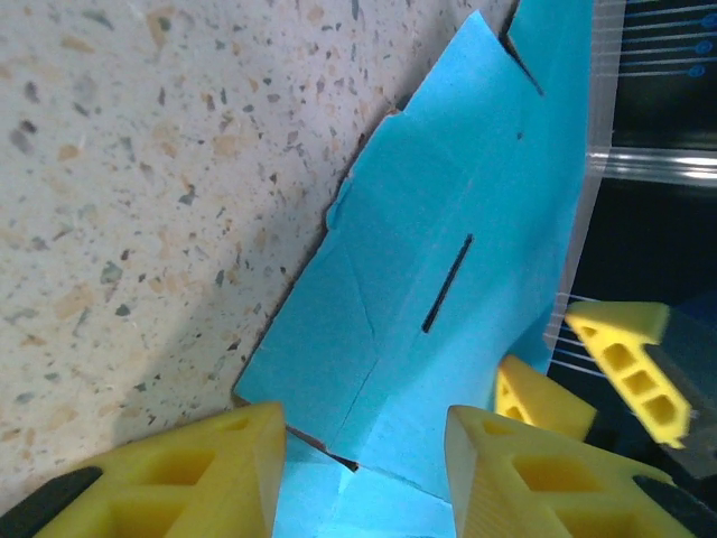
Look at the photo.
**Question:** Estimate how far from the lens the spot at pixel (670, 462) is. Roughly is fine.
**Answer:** 19 centimeters

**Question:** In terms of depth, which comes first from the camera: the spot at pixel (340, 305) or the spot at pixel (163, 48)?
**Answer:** The spot at pixel (163, 48)

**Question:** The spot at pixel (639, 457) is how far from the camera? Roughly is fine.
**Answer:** 22 centimeters

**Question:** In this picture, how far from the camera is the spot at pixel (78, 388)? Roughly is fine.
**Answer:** 6 centimeters

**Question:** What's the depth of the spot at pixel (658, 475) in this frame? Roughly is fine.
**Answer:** 6 centimeters

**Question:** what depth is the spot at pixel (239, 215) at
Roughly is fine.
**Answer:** 8 centimeters

